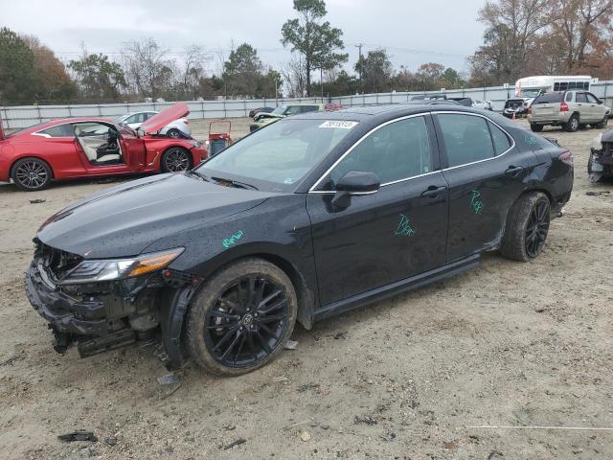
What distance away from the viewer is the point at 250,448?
2416 mm

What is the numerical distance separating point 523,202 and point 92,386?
3.93 meters

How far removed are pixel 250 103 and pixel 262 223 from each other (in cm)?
4853

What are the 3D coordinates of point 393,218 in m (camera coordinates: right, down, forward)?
(0.63, -0.08, 3.48)

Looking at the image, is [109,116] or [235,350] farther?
[109,116]

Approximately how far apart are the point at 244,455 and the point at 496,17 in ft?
227

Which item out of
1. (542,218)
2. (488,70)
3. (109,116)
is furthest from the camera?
(488,70)

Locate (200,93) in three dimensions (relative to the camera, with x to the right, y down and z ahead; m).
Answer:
(-13.89, -17.91, 62.72)

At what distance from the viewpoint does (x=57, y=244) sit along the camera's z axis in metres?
2.78

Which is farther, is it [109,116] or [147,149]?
[109,116]

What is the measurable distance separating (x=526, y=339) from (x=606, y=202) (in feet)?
16.9

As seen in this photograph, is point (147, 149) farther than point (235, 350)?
Yes

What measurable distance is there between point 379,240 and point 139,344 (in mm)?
1743

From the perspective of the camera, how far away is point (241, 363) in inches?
118

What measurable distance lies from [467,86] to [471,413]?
7286 centimetres

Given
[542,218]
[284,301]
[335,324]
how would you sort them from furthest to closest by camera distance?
[542,218]
[335,324]
[284,301]

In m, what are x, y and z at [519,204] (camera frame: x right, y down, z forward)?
(2.02, -0.24, 4.54)

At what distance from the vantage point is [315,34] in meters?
65.1

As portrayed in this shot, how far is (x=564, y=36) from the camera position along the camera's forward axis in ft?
186

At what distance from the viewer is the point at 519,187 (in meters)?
4.43

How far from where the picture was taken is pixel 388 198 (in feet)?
11.4

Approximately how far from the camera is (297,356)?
128 inches

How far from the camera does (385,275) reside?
3.54 metres
